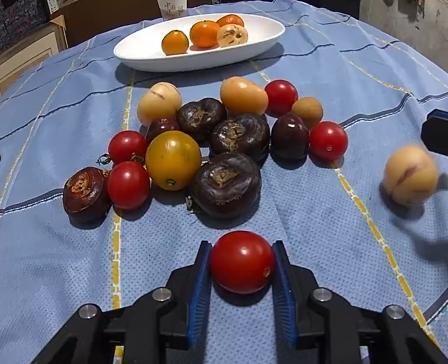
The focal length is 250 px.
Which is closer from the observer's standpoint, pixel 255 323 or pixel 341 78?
pixel 255 323

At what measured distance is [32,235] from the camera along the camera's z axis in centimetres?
14.8

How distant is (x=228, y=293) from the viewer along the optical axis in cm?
11.6

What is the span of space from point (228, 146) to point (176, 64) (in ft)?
0.477

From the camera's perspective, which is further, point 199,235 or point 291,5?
point 291,5

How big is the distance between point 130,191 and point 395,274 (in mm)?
165

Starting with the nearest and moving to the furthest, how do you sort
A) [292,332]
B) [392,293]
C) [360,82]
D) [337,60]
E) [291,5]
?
1. [292,332]
2. [392,293]
3. [360,82]
4. [337,60]
5. [291,5]

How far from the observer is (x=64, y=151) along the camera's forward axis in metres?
0.209

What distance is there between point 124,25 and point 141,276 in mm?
1375

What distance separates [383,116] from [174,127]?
0.656 ft

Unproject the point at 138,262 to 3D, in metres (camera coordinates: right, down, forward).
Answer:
(-0.051, 0.046, 0.132)

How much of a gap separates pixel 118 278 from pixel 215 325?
0.062 metres

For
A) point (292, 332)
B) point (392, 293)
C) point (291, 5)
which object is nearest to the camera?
point (292, 332)

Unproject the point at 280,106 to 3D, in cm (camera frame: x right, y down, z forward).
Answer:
(4.8, -6.5, 20.1)

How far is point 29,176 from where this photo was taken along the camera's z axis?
0.193 meters

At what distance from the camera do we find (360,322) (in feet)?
0.204

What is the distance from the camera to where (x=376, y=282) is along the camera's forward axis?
107 millimetres

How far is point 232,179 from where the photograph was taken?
0.458ft

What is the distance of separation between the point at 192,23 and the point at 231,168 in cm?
39.1

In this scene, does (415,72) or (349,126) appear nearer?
(349,126)

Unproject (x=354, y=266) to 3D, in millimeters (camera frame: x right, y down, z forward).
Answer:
(72, 47, 116)

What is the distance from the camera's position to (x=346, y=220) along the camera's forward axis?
136mm

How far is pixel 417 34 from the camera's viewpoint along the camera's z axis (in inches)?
37.06
